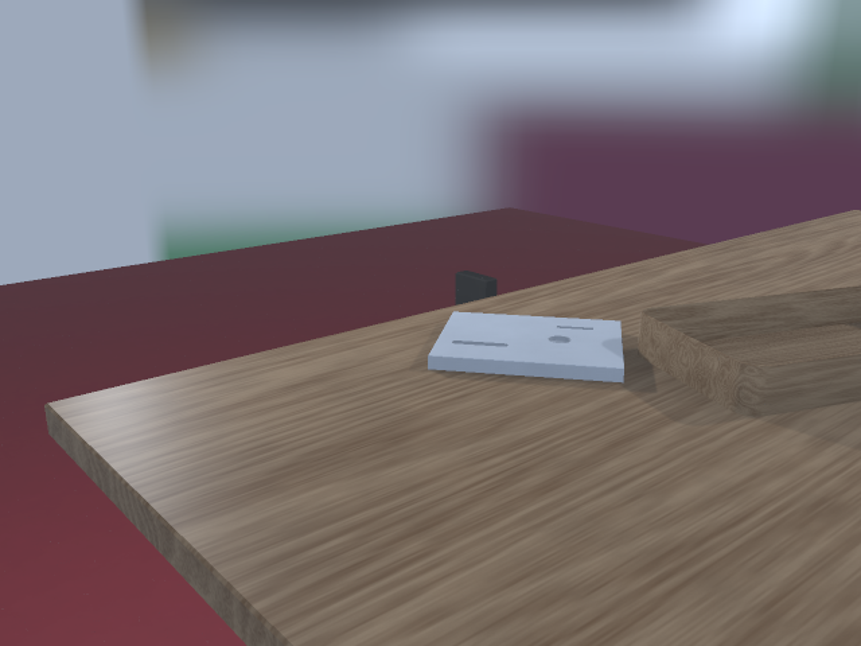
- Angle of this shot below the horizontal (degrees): 18
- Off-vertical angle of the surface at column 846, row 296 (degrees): 0
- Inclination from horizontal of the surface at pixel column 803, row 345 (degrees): 0
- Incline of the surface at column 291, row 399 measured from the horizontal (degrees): 0
